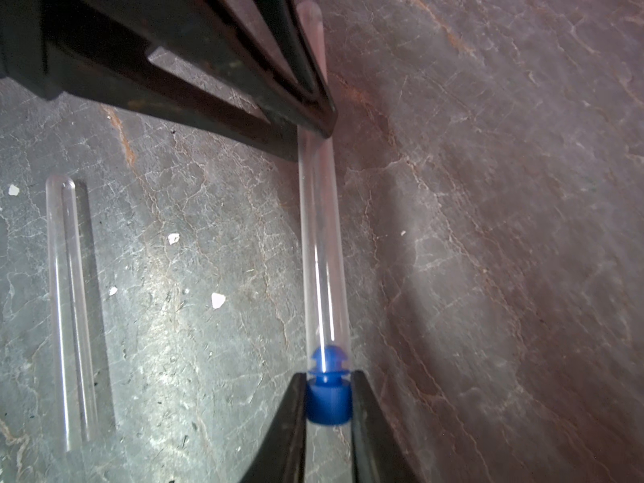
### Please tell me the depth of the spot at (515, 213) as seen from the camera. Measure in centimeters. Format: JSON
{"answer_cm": 18.1}

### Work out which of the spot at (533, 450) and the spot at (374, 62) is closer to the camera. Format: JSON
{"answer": "spot at (533, 450)"}

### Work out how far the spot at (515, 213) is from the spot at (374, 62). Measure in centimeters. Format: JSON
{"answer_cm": 15.1}

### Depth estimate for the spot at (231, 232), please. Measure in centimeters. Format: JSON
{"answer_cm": 17.6}

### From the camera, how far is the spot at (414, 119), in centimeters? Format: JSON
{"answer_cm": 20.1}

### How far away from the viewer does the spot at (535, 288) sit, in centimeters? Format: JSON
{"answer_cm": 16.7}

